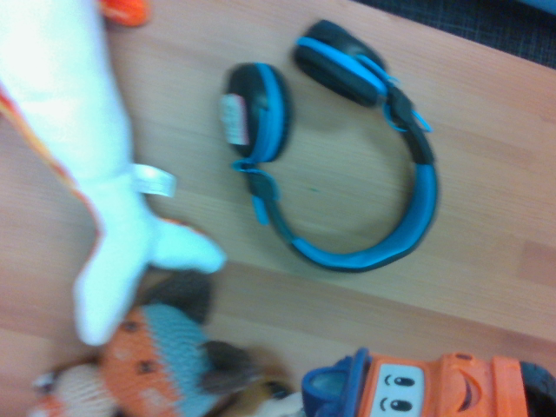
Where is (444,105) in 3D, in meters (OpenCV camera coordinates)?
(0.131, -0.082, 0.415)

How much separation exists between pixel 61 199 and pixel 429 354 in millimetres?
313

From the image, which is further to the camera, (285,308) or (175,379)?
(285,308)

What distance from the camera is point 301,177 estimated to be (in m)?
0.402

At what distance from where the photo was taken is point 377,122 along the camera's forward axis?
0.407m

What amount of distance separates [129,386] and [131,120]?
18.0 cm

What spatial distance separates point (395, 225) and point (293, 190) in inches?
3.47

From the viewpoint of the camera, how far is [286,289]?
411 mm

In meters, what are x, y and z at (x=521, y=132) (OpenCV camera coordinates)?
(0.197, -0.063, 0.429)

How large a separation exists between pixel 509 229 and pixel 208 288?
25.2 centimetres

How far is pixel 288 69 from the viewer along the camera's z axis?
0.392 metres

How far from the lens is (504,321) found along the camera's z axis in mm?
445

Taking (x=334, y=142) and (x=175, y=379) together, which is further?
(x=334, y=142)

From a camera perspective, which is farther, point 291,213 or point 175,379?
point 291,213

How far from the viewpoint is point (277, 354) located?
16.33 inches

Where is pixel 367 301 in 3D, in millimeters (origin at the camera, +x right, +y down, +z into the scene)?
(72, 74, 423)

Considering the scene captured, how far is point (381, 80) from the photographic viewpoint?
0.370m

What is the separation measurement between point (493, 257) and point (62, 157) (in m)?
0.337

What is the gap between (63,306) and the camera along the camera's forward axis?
38.4 centimetres

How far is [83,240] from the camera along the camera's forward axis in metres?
0.381

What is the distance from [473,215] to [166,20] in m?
0.281
